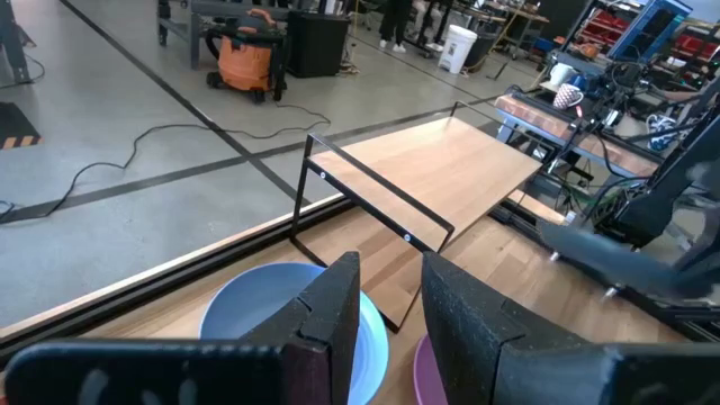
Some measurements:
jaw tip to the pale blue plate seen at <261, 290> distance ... 36 cm
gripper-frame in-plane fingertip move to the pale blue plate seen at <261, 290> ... left: 13 cm, down: 19 cm
